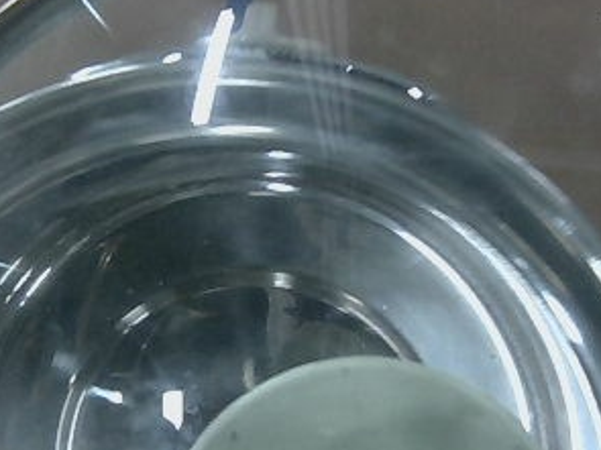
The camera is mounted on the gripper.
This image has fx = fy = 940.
The spot at pixel (467,436) — depth?
A: 16.0 inches B: 10.1 inches C: 6.3 inches D: 4.0 inches
=> C
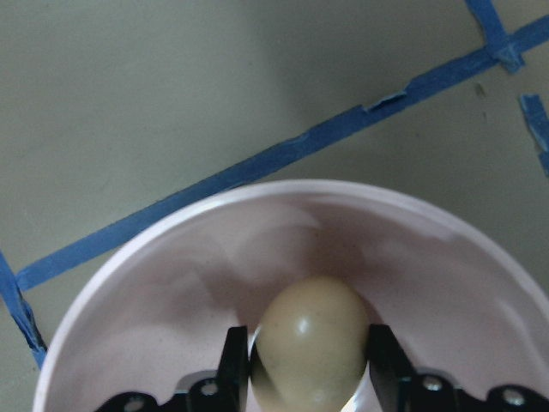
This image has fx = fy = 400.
The spot at pixel (304,218) — depth?
A: 11.7 inches B: 5.9 inches
=> B
